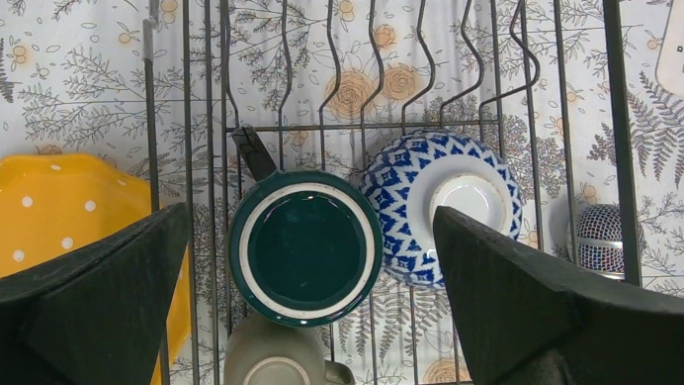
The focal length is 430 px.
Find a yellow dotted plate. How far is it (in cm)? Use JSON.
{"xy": [42, 204], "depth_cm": 30.5}
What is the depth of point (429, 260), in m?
0.27
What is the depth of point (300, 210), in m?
0.22
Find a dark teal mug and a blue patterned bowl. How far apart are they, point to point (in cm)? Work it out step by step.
Dark teal mug: at (303, 239), depth ≈ 21.7 cm
Blue patterned bowl: at (435, 169), depth ≈ 26.6 cm
Difference in the image plane ≈ 8.8 cm
Depth difference = 26.6 − 21.7 = 4.9 cm
Total distance = √(difference in the image plane² + depth difference²) = √(8.8² + 4.9²) = 10.1 cm
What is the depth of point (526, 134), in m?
0.35
